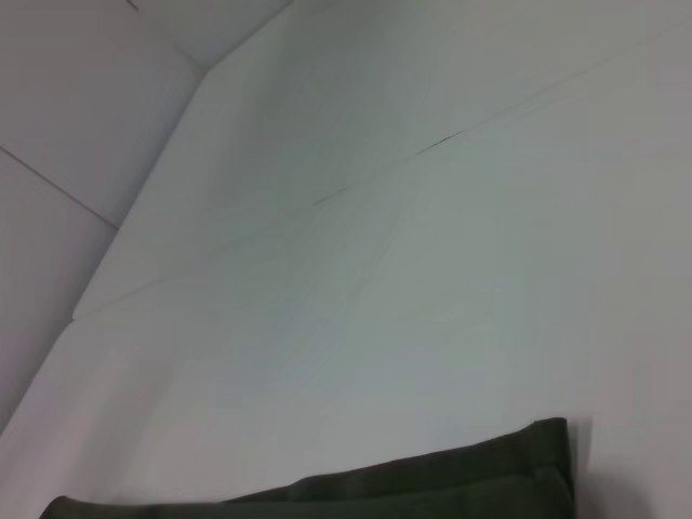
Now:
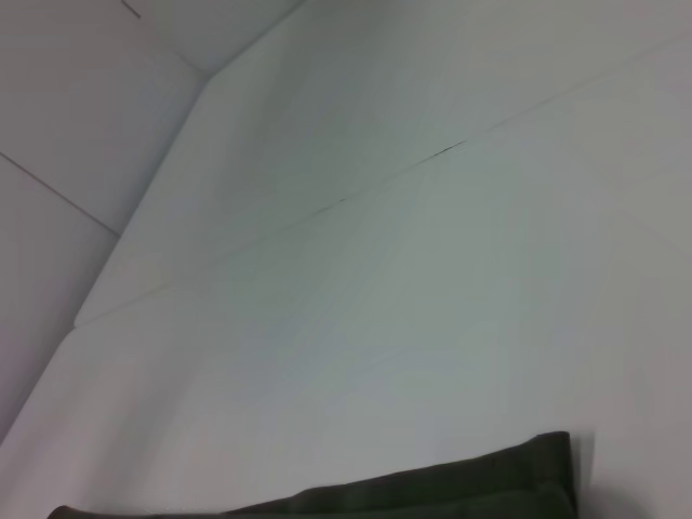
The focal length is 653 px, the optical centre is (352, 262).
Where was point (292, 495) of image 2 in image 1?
[290, 484]
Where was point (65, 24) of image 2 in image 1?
[63, 17]
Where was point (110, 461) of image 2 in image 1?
[108, 452]
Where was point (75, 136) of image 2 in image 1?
[72, 130]
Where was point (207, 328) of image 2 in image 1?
[205, 320]
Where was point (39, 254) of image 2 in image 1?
[37, 247]
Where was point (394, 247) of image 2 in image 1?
[392, 237]
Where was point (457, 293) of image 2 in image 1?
[456, 283]
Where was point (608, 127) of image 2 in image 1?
[606, 116]
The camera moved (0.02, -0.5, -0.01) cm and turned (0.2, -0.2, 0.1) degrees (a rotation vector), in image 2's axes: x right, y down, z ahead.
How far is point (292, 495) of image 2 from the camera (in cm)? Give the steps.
Same point in image 1: (290, 484)
Lens distortion: small
With the camera's turn undone = (290, 484) rotated by (-0.2, 0.2, -0.1) degrees = (293, 487)
Disparity in y = 487 - 495 = -8 px, too small to triangulate
Estimated depth ~ 41.0 cm
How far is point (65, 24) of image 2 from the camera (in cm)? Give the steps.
Same point in image 1: (63, 17)
Lens distortion: small
With the camera's turn undone = (63, 17) rotated by (-0.2, 0.2, -0.1) degrees = (66, 20)
Disparity in y = 20 - 24 = -4 px, too small to triangulate
Estimated depth ~ 111.5 cm
